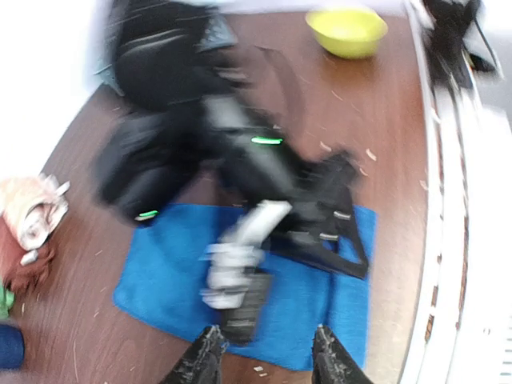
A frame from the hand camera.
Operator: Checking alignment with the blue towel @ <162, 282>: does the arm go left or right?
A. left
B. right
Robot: A. left
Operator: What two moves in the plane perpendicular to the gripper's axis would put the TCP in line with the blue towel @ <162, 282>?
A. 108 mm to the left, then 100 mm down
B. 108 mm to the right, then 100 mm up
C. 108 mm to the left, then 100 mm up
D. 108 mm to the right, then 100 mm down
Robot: A. 108 mm to the left, then 100 mm down
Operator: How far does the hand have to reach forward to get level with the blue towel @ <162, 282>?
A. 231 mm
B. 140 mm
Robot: B. 140 mm
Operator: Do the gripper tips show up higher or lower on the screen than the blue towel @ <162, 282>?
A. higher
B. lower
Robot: B. lower
